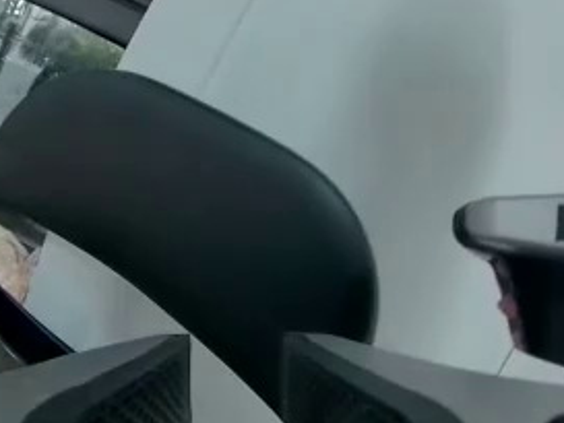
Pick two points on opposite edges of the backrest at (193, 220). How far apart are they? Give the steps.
Real size ≈ 18.1 cm
Edge pixels: (145, 292), (255, 130)
Size in pixels = √((255 - 145)² + (292 - 130)²) = 196 px
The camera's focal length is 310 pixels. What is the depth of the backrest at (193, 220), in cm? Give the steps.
Distance = focal length × real size / size in pixels = 310 × 18.1 / 196 = 28.6 cm
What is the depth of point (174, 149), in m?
0.28
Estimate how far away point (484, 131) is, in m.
0.39
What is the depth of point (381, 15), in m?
0.35
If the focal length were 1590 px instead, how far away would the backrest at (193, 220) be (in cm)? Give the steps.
Distance = focal length × real size / size in pixels = 1590 × 18.1 / 196 = 146.8 cm
